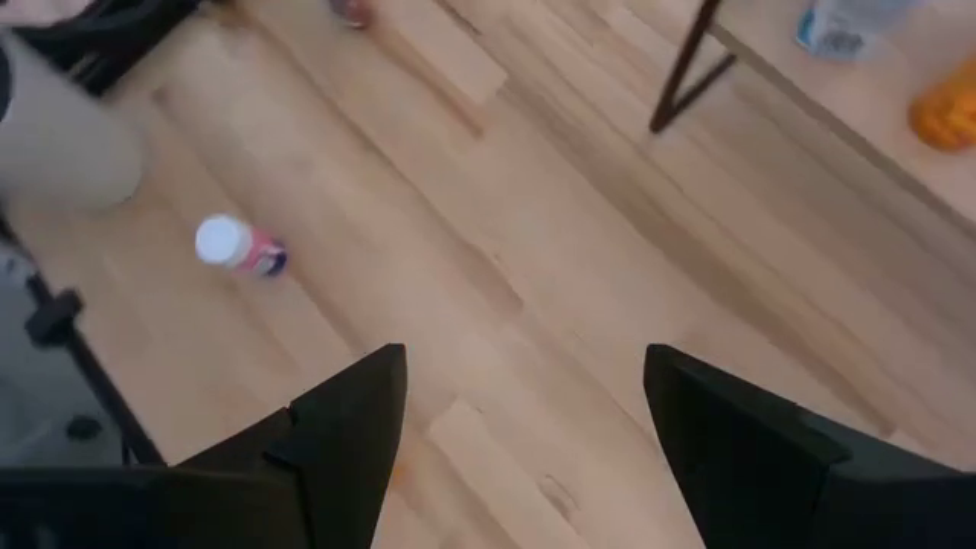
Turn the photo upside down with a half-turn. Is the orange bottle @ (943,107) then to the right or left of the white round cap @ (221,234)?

left

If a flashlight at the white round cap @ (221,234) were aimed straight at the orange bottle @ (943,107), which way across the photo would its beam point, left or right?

right

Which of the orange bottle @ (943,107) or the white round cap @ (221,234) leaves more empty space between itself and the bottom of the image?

the orange bottle

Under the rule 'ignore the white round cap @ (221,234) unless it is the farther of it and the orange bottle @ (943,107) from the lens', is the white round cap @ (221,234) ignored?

no

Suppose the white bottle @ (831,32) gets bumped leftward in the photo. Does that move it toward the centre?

yes

